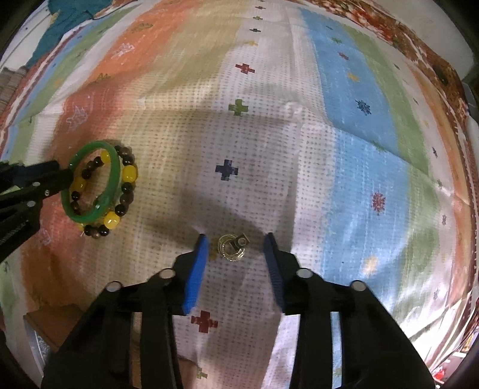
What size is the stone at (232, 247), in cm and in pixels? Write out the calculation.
Actual size ≈ 1.9 cm
Edge pixels: (217, 248), (244, 247)
Size in the image = √((244 − 217)² + (248 − 247)²) = 27 px
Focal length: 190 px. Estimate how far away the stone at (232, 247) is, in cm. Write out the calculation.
Depth = focal length × actual size / size in the image = 190 × 1.9 / 27 = 13.4 cm
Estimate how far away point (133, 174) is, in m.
0.127
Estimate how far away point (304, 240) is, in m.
0.125
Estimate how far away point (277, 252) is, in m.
0.095
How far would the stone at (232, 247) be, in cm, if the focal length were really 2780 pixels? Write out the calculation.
Depth = focal length × actual size / size in the image = 2780 × 1.9 / 27 = 195.6 cm
